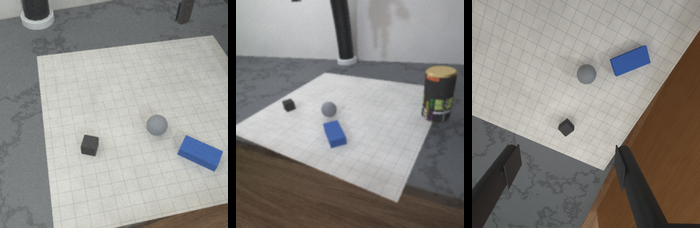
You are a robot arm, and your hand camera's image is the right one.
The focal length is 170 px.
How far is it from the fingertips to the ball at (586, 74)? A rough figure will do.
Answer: 24 cm
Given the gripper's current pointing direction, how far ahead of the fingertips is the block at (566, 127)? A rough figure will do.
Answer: 26 cm
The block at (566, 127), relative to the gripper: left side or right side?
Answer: left
